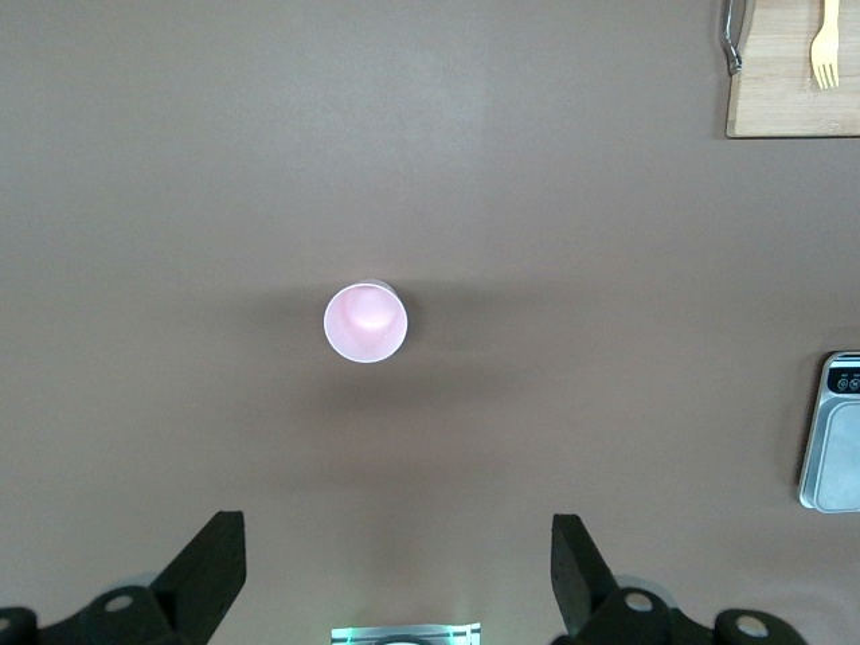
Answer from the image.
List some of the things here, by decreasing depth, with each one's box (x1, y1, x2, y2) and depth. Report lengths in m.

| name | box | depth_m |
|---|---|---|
| kitchen scale | [800, 351, 860, 513] | 0.612 |
| white cup | [324, 280, 407, 363] | 0.555 |
| wooden tray | [727, 0, 860, 137] | 0.512 |
| wooden fork | [810, 0, 840, 89] | 0.498 |

